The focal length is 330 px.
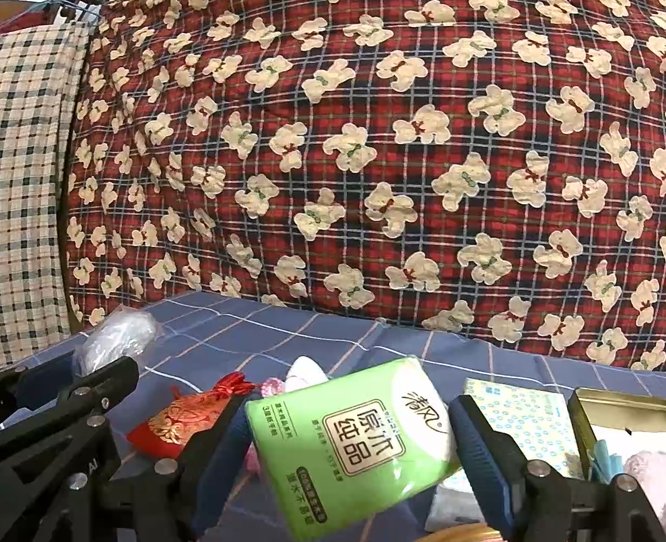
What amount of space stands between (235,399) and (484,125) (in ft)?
1.40

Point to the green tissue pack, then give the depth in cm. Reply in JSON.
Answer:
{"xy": [355, 440], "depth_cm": 9.4}

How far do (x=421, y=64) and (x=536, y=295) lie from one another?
363mm

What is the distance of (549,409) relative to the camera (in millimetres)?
193

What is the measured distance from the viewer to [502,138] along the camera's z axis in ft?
1.22

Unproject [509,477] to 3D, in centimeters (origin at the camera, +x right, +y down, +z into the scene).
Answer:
(4.3, 4.9, 6.1)

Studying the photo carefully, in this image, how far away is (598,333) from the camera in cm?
38.6

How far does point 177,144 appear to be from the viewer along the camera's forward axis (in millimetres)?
533

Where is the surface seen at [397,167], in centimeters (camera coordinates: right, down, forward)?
(8.4, -14.0, 42.4)

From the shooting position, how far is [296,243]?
0.50m

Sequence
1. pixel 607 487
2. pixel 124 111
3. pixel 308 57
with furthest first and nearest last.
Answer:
pixel 124 111, pixel 308 57, pixel 607 487

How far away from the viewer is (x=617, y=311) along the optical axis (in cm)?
36.8

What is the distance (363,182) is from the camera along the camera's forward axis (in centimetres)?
44.4

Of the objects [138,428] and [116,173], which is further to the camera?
[116,173]

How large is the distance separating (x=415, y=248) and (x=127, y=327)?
14.80 inches

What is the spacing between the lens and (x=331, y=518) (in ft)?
0.25

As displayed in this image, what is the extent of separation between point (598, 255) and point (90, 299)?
3.540ft
